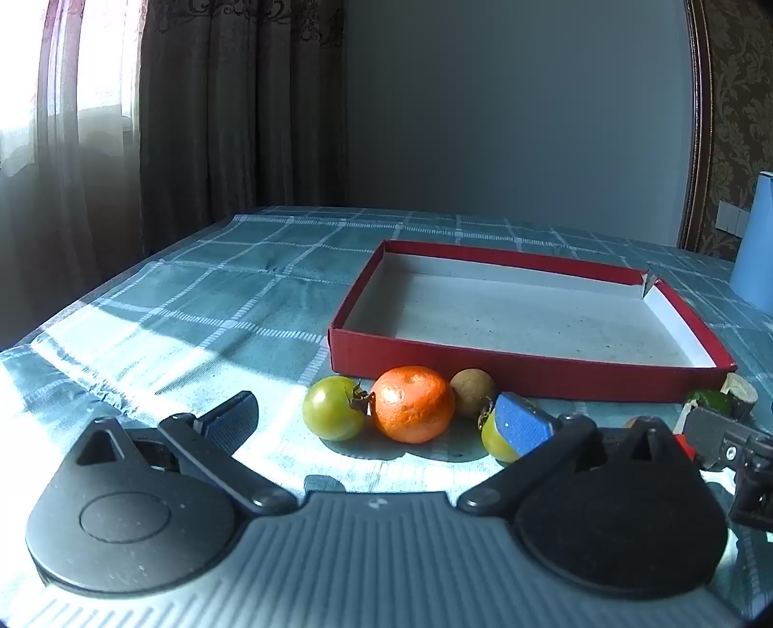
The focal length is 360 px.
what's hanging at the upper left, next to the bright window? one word Curtain
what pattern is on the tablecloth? It has a checked pattern of pale lines on blue-green cloth.
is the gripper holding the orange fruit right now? No, the orange fruit is resting on the table beyond the open jaws.
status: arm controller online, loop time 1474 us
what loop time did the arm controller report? 1474 us
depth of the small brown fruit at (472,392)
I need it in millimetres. 183 mm
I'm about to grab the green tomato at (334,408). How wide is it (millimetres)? 32 mm
